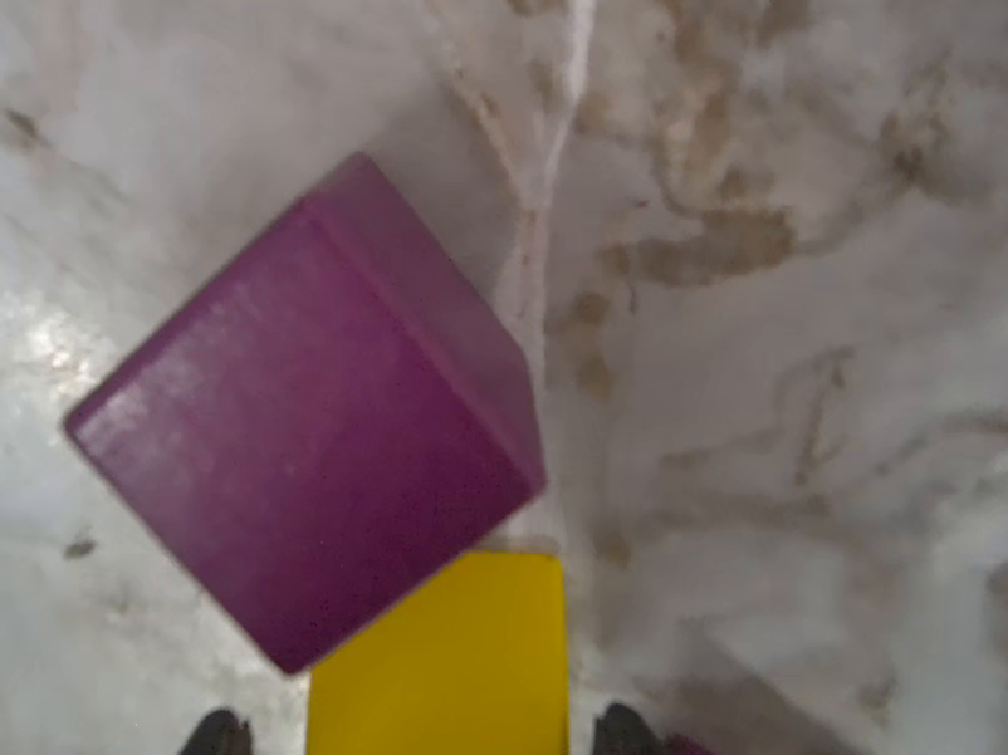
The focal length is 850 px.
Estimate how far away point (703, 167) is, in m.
0.091
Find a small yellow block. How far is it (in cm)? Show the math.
Position in the image: (438, 690)
Edge pixels: (309, 692), (568, 692)
Size in the image = 568 - 309 = 259 px
True size ≈ 2.9 cm
Depth = focal length · true size / size in the image = 850 · 2.9 / 259 = 9.5 cm
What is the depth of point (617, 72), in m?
0.089
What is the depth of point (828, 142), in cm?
9.0
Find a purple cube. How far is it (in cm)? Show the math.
Position in the image: (303, 401)
Edge pixels: (207, 285), (451, 560)
Size in the image = √((451 - 207)² + (560 - 285)²) = 368 px
True size ≈ 2.9 cm
Depth = focal length · true size / size in the image = 850 · 2.9 / 368 = 6.7 cm
